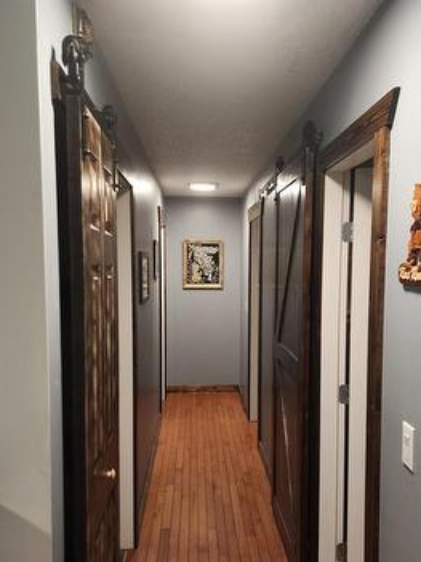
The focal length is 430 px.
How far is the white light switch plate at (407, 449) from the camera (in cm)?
125.5
